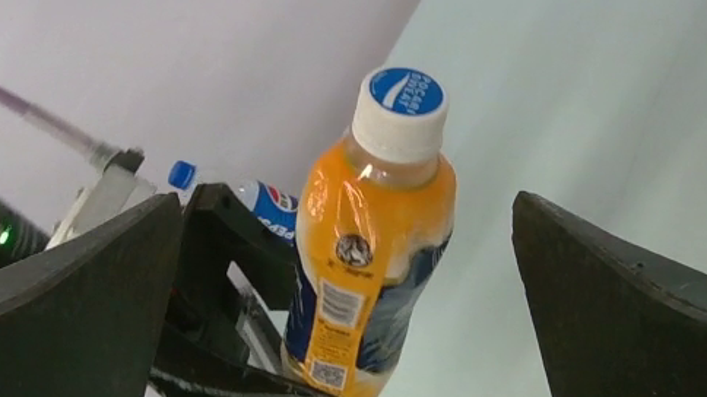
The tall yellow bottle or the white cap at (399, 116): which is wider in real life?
the tall yellow bottle
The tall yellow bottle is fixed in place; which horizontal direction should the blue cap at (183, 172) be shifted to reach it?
right
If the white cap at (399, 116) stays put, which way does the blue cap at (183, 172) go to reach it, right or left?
right
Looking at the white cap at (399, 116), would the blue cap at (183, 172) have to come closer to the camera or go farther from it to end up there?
closer
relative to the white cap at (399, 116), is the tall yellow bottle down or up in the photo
down
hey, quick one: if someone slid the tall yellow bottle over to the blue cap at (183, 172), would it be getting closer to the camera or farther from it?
farther
